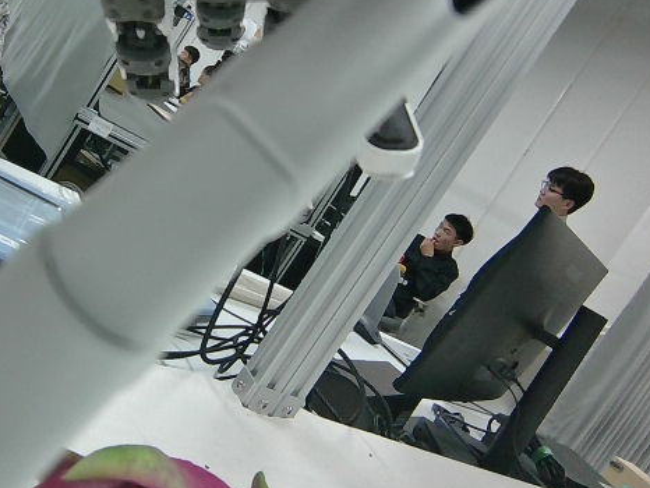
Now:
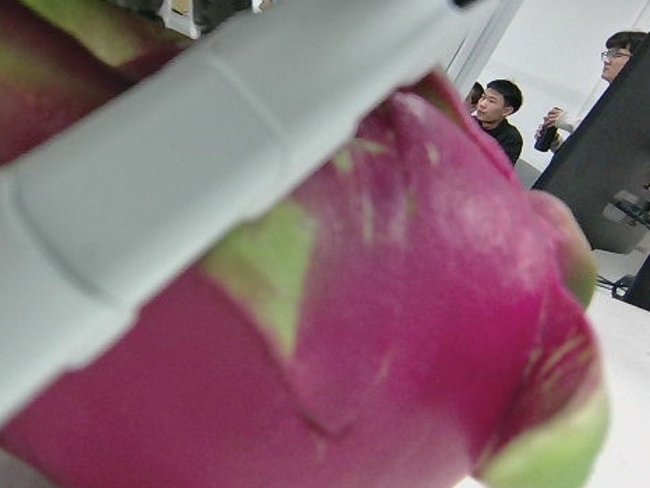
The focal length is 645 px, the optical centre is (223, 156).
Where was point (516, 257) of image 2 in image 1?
out of view
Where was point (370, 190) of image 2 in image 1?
out of view
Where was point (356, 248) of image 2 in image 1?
out of view
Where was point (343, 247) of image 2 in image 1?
out of view
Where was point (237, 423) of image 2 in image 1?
out of view
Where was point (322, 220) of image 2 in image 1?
out of view
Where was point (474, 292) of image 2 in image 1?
out of view
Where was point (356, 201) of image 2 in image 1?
out of view
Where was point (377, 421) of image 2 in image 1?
out of view
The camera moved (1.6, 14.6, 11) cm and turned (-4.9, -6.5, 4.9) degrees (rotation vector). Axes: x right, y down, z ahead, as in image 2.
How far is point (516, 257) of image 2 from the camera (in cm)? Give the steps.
Same point in image 1: out of view, so can't triangulate
Depth by eye ≈ 10.1 cm
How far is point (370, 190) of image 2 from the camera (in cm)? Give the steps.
Same point in image 1: out of view, so can't triangulate
Depth by eye ≈ 9.3 cm
